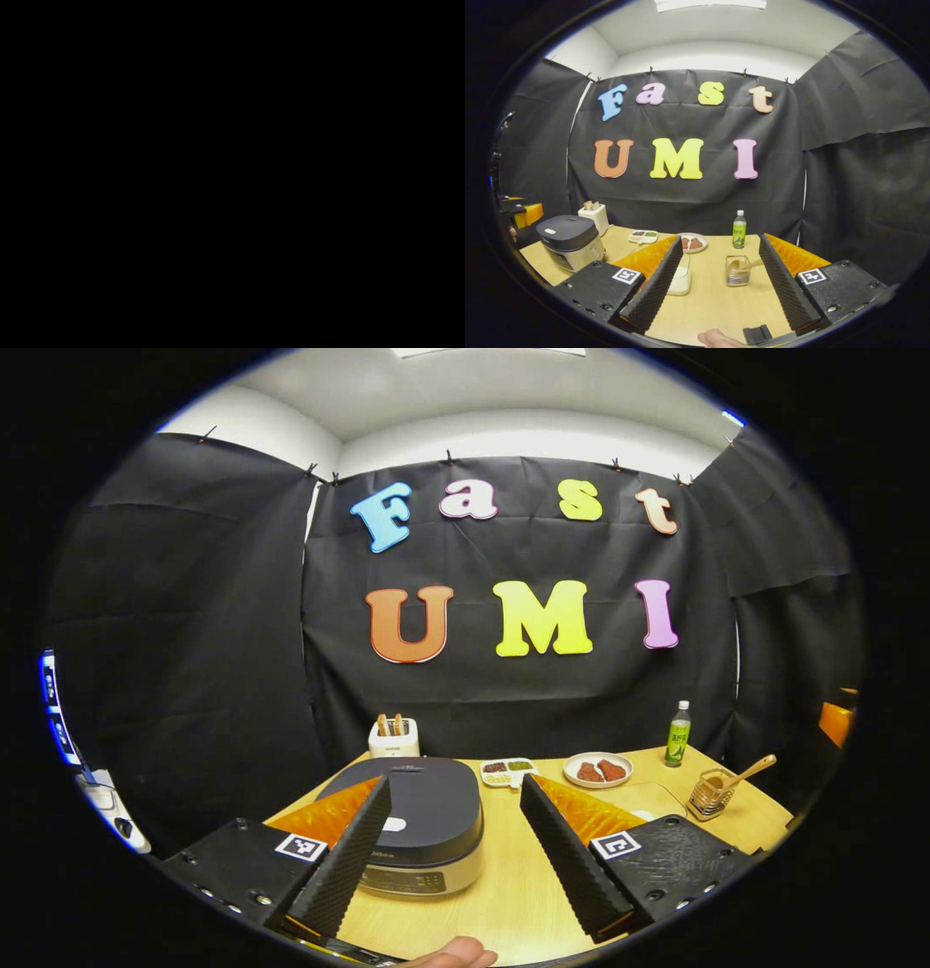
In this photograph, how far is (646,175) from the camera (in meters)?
1.003

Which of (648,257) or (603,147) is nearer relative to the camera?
(648,257)

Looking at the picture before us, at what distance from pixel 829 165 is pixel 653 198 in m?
1.151

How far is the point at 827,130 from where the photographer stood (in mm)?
659

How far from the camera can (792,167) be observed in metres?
0.958

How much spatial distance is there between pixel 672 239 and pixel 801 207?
1.132 m

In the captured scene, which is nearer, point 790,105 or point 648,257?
point 648,257

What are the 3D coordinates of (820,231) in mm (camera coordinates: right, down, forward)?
(786, 437, 719)

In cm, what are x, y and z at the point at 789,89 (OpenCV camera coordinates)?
(75.2, -84.5, 97.1)

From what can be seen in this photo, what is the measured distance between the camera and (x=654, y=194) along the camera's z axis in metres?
0.997

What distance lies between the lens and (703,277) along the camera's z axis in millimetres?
430

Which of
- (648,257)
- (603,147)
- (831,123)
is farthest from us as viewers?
(603,147)

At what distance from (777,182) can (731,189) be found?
0.336 meters

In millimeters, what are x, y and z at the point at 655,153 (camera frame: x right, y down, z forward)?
(-284, -152, 1019)

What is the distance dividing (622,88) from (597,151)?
23.44 inches

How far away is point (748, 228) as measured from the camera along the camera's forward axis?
3.216 ft

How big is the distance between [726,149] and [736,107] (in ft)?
1.227

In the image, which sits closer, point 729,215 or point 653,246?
point 653,246

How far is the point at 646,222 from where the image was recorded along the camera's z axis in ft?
3.205

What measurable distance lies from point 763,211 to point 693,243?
22.09 inches

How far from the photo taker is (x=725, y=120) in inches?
40.24

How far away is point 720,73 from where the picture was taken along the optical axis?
1.009 metres

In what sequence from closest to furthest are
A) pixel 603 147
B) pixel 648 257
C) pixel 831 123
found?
pixel 648 257, pixel 831 123, pixel 603 147
